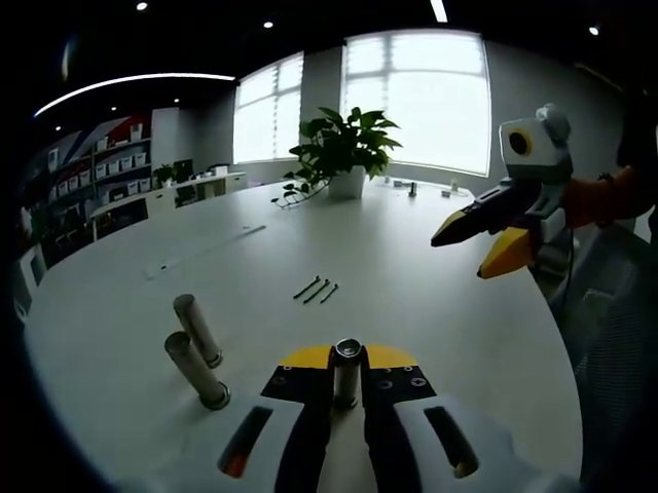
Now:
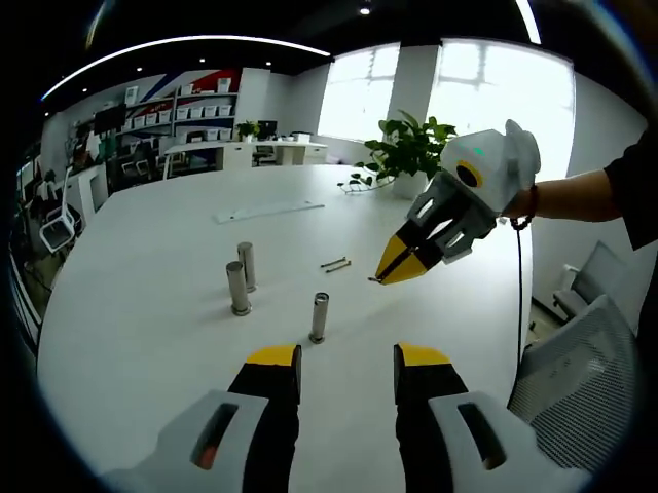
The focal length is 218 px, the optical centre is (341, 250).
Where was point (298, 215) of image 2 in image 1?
[240, 243]
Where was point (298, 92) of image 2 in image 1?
[208, 125]
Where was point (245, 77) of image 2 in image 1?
[155, 120]
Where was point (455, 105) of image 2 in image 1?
[368, 98]
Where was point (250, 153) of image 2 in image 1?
[172, 198]
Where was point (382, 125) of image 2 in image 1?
[304, 128]
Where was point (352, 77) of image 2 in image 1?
[259, 97]
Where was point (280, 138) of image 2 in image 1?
[198, 176]
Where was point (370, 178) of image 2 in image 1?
[305, 185]
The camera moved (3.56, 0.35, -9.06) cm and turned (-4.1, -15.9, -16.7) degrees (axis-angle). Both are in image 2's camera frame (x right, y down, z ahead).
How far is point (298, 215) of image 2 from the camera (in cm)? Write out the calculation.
Same point in image 1: (240, 243)
Lens distortion: too large to triangulate
Depth by eye ≈ 52.3 cm
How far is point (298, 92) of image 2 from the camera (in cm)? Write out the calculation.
Same point in image 1: (208, 125)
Lens distortion: too large to triangulate
Depth by eye ≈ 423.8 cm
